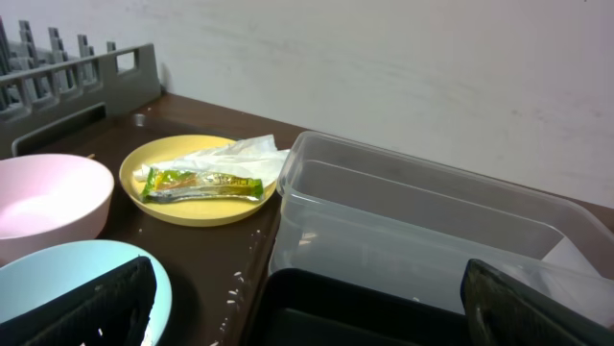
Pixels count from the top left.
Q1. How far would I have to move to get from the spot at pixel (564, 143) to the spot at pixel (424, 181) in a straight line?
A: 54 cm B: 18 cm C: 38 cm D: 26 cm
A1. C

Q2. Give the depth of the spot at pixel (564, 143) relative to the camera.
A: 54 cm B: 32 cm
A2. A

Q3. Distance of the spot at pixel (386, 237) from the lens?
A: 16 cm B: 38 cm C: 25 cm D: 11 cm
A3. C

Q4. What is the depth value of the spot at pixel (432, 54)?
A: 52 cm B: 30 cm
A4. A

